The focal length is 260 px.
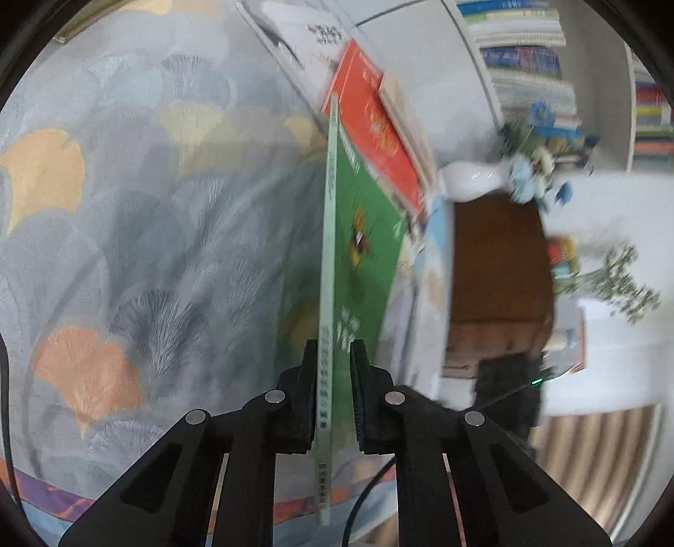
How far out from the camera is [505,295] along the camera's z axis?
0.463 m

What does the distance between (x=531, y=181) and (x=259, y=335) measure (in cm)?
56.2

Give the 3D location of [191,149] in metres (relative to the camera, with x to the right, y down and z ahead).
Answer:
(-0.072, -0.067, 0.104)

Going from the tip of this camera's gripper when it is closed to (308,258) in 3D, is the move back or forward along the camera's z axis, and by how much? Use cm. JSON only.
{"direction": "forward", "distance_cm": 3.9}

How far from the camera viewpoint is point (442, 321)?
0.444m

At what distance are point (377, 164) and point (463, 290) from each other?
1.328 ft

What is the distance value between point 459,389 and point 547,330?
114.6 cm

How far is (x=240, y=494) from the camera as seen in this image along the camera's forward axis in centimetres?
4.5

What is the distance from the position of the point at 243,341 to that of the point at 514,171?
1.792ft

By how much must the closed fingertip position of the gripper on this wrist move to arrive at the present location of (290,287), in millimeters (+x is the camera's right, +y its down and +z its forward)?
(-27, -31, 25)

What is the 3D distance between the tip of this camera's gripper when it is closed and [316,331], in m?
0.044

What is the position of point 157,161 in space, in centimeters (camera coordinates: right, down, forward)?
(-8.3, -5.6, 9.1)

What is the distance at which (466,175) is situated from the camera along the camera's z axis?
1.542 ft

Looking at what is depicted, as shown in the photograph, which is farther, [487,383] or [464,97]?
[464,97]

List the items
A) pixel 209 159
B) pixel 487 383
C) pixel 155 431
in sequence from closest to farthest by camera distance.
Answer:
pixel 155 431 → pixel 209 159 → pixel 487 383

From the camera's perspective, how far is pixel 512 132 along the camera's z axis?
1.274 feet

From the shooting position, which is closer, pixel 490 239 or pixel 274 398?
pixel 274 398

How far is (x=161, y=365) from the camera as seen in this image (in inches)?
3.62

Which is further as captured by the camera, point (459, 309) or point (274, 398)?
point (459, 309)

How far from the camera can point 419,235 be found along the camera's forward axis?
12.43 inches

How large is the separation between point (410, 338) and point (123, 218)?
30.1 cm

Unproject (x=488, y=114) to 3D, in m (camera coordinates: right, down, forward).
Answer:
(0.326, -0.352, 0.391)

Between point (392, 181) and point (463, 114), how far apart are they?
0.366 meters

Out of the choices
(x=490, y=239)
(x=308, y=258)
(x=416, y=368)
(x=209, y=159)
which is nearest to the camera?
(x=209, y=159)

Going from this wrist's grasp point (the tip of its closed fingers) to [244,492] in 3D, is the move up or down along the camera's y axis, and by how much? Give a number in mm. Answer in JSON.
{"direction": "down", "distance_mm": 19}

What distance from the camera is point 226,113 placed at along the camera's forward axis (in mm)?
118

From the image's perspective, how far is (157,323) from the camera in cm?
9.3
